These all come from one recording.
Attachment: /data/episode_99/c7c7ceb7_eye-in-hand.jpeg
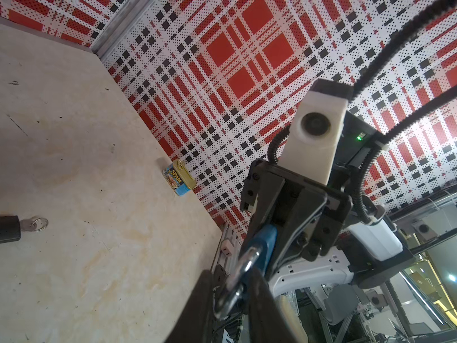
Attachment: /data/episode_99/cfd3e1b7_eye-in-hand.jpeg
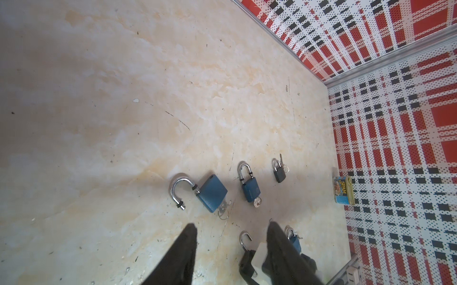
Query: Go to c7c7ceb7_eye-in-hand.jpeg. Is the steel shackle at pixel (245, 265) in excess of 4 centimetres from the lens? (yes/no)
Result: yes
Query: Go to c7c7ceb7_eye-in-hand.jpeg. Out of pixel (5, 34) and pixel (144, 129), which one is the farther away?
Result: pixel (144, 129)
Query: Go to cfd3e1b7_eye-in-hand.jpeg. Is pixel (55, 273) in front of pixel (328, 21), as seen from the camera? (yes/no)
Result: yes
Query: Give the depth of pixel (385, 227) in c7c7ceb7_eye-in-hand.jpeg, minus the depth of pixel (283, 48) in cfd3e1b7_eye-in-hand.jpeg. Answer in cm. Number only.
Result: -21.9
